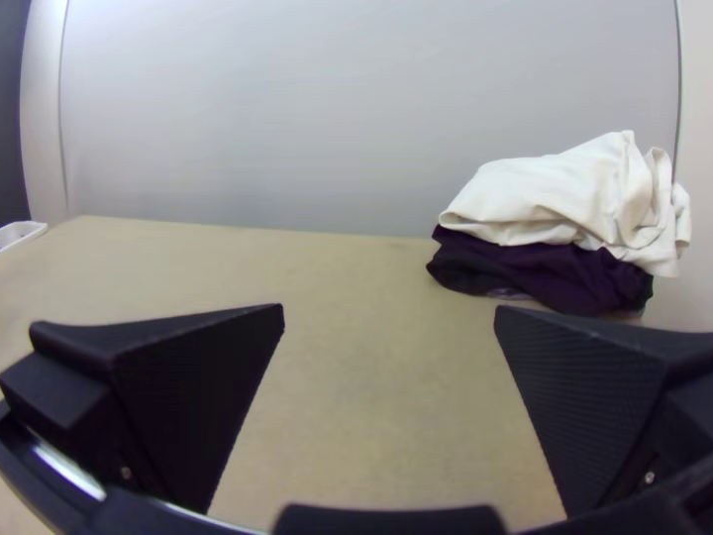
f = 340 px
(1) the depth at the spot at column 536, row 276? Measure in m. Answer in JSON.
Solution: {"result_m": 0.334}
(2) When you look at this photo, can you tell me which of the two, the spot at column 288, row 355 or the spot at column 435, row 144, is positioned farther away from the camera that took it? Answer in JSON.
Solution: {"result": "spot at column 435, row 144"}
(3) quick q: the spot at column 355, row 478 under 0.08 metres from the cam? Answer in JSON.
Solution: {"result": false}
